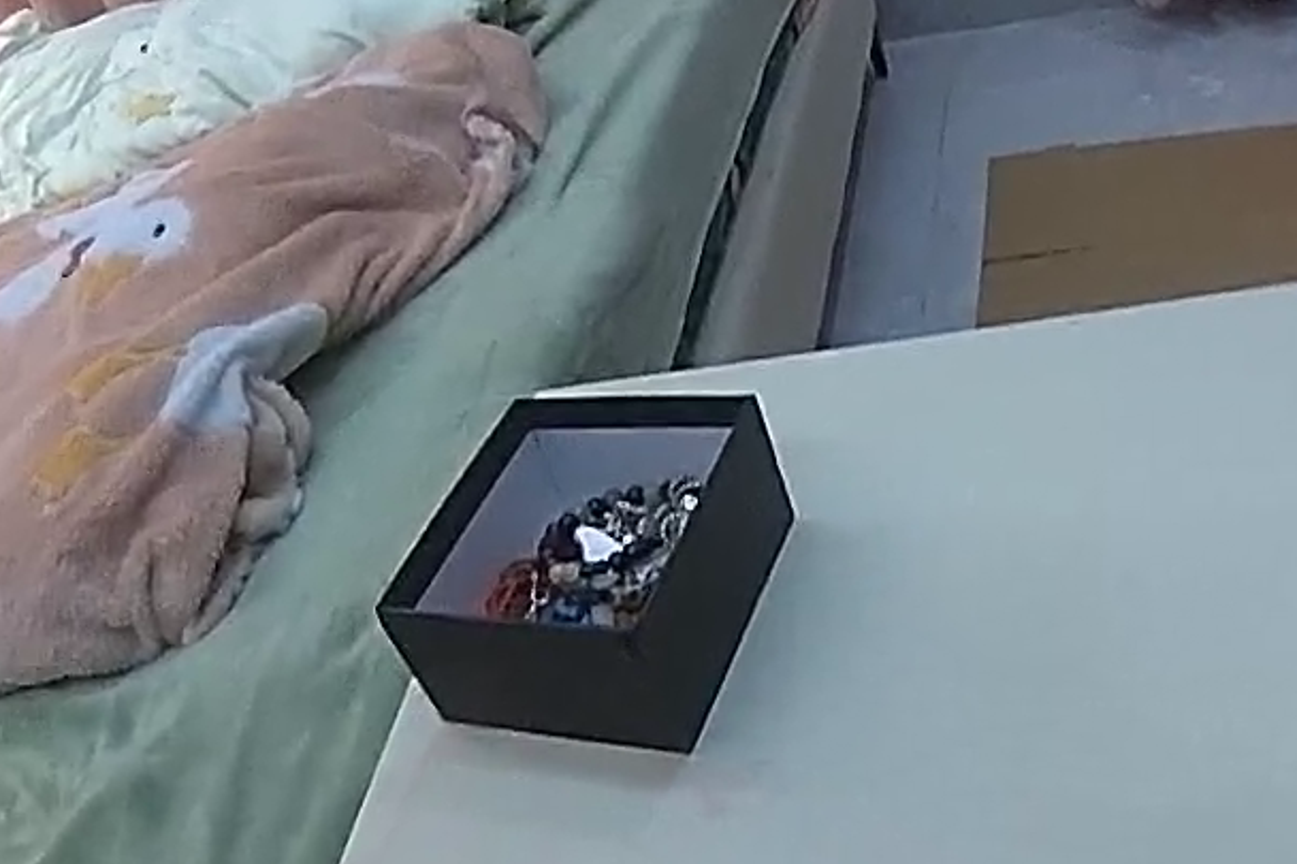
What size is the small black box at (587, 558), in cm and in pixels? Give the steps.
Actual size ≈ 13.7 cm
Endpoints: (514, 727), (659, 395)
Size in the image = √((659 - 514)² + (727 - 395)²) = 362 px
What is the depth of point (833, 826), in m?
0.40
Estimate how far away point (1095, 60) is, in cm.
175.4
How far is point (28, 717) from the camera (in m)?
0.56
